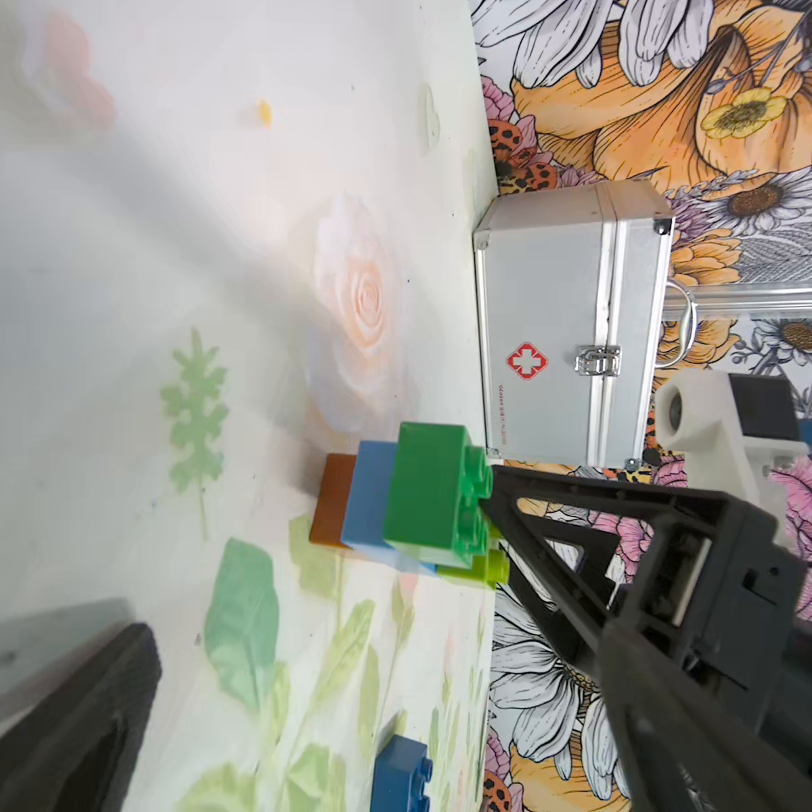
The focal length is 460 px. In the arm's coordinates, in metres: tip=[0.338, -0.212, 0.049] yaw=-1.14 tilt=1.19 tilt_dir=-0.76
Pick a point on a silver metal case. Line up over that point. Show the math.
Silver metal case: at (574, 249)
Going straight down, the gripper lands at: (213, 602)
Offset right in the picture ≈ 0.363 m
Offset up in the picture ≈ 0.132 m
Picture right, in the arm's axes = (cos(yaw), sin(yaw)) = (cos(-1.14), sin(-1.14)) = (0.418, -0.909)
Picture up, in the arm's axes = (-sin(yaw), cos(yaw)) = (0.909, 0.418)
Move = offset right × picture right + offset up × picture up = 0.363 × (0.418, -0.909) + 0.132 × (0.909, 0.418) = (0.272, -0.275) m
Target = tip + move = (0.338, -0.212) + (0.272, -0.275) = (0.610, -0.487) m
Length of the move = √(0.272² + (-0.275)²) = 0.387 m
Lined up already (within 0.02 m)? 0.387 ≥ 0.02, so no
